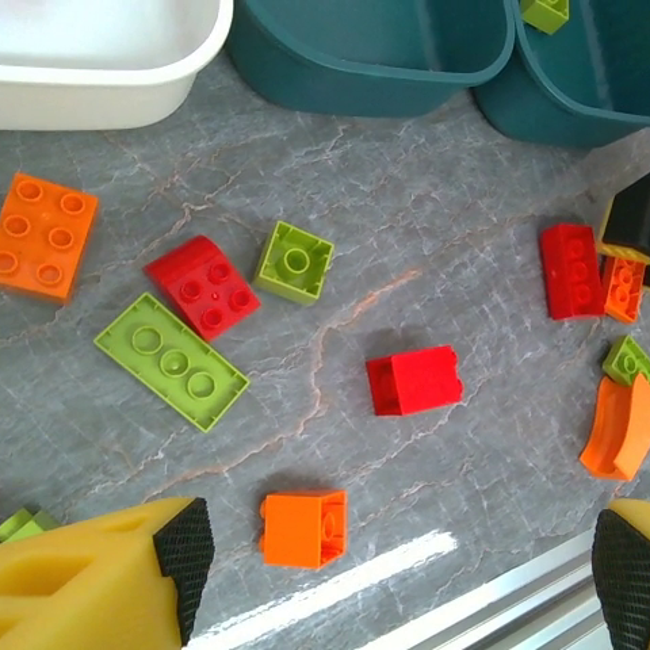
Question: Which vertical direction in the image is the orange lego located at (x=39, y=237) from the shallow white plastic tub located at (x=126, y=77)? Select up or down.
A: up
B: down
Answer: B: down

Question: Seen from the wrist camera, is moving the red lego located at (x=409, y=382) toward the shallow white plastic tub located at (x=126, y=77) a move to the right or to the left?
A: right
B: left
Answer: B: left

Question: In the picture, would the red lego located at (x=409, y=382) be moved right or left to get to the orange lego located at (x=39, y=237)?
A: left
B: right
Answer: A: left

